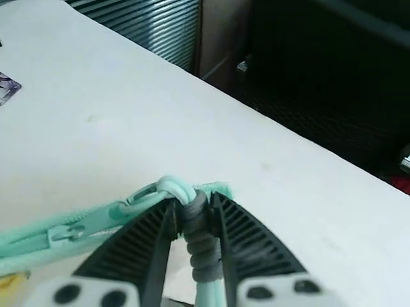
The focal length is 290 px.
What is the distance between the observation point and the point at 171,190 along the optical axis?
0.13 metres

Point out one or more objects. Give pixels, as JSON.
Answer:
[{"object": "zipper slider", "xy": [65, 236]}]

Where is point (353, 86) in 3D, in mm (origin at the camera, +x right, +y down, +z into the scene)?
(340, -161, 695)

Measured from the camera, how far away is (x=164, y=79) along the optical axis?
55.2cm

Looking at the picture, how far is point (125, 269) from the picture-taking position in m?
0.09

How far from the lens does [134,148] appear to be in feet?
1.43

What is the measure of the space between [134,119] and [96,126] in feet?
0.20

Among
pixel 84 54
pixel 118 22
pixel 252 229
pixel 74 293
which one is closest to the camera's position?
pixel 74 293

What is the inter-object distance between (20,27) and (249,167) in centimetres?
53.8

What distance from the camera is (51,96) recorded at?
1.551 ft

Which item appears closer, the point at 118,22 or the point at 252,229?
the point at 252,229

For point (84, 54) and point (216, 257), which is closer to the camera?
point (216, 257)

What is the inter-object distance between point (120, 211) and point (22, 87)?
0.44 meters

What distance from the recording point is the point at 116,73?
1.764ft

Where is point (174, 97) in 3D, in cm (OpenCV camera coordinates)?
(-6.7, -10.1, 52.3)

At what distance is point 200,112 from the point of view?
0.51 m

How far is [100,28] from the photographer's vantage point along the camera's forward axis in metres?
0.62

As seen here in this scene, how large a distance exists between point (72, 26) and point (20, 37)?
103mm
